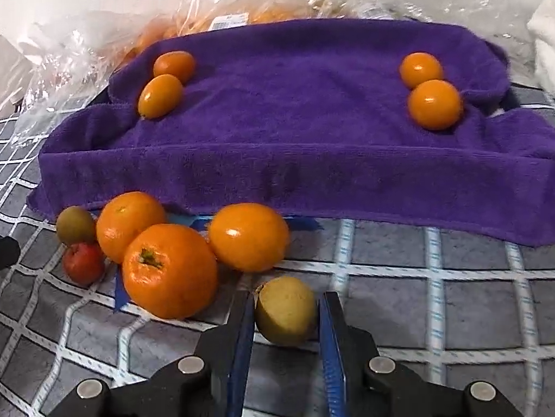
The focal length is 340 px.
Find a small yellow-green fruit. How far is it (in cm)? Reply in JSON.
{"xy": [285, 310], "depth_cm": 10.6}
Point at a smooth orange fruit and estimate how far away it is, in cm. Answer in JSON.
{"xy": [247, 236], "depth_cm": 13.8}
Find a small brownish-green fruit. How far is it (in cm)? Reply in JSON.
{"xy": [75, 225], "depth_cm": 16.8}
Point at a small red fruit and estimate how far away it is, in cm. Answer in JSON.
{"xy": [83, 263], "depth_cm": 15.1}
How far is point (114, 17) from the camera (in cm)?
36.6
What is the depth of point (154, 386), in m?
0.065
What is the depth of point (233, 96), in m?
0.259
